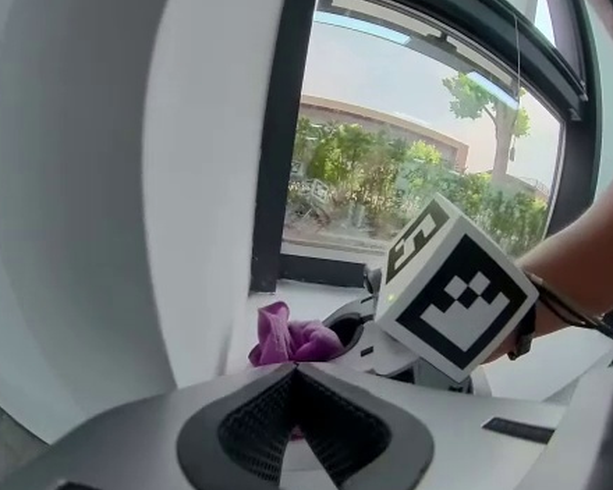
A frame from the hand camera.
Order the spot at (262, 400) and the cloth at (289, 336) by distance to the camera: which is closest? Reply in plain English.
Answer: The nearer one is the spot at (262, 400).
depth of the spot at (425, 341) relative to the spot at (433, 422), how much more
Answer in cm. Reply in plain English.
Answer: Roughly 4.3cm farther from the camera.
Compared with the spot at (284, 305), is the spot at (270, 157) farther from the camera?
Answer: yep
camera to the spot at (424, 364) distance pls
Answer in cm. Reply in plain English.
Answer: 9.7cm.
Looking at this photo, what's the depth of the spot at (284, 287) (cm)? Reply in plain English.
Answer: The spot at (284, 287) sits about 35.7cm away.
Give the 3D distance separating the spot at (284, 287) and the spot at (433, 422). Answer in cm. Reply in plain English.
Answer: The distance is about 32.1cm.
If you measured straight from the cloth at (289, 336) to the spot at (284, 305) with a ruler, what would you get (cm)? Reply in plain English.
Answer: They're about 4.7cm apart.
